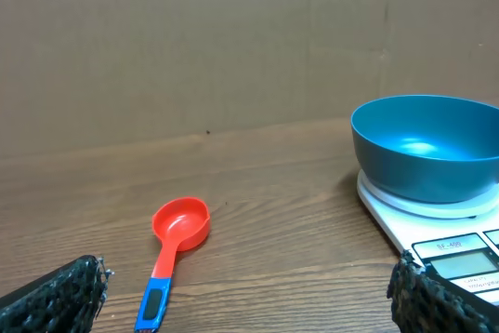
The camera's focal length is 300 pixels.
> Before grasping the white scale seen at (x=475, y=239), does the gripper need to go left? Return a boolean.
False
> How far must the end effector move forward until its tips are level with the blue bowl seen at (x=441, y=145)?
About 286 mm.
> Is the white scale seen at (x=475, y=239) still farther away than 70 mm along the line the tool tip is pointing? Return a boolean.
True
> Looking at the image, how far left or right of the fingertips is the blue bowl seen at (x=441, y=145)?
Right 245 mm.
